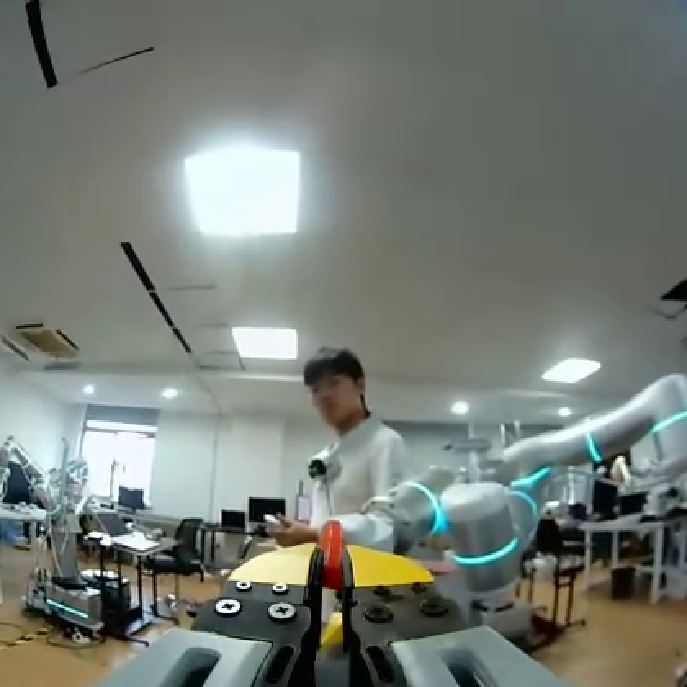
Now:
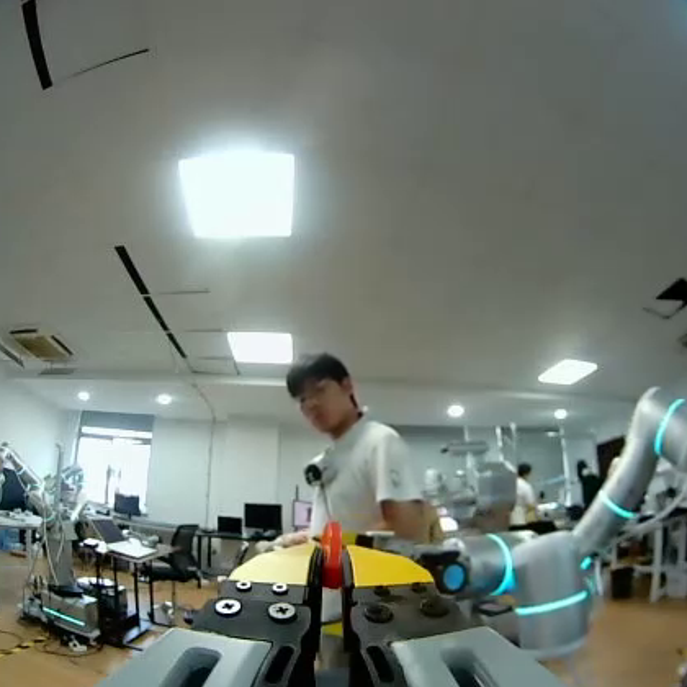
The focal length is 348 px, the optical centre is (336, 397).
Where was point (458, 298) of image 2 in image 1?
[463, 296]
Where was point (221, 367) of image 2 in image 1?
[226, 362]
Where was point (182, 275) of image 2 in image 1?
[188, 271]
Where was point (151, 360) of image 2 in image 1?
[156, 355]
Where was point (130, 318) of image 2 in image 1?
[135, 313]
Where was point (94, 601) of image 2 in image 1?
[97, 593]
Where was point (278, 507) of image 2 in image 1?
[282, 502]
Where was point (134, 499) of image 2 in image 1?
[139, 493]
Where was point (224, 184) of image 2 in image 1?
[230, 181]
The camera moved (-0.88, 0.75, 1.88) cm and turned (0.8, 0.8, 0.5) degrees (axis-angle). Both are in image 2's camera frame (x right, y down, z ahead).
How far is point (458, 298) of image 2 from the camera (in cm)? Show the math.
Same point in image 1: (463, 296)
Lens distortion: too large to triangulate
Depth ~ 253.0 cm
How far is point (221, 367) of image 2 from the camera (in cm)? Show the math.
Same point in image 1: (226, 362)
Lens distortion: small
Corrected for the turn = (226, 362) rotated by (-0.8, -0.8, -0.5) degrees = (220, 368)
Shift in x = 220 - 221 = -1 px, too small to triangulate
Depth ~ 373.4 cm
